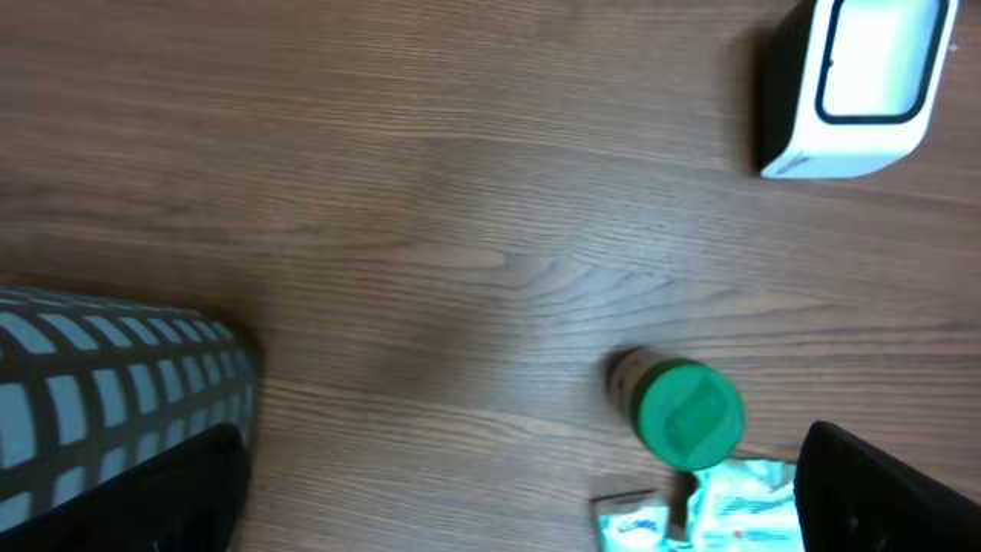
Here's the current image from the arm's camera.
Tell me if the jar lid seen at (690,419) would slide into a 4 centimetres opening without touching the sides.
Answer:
no
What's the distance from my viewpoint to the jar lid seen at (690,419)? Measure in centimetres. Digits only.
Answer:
30.1
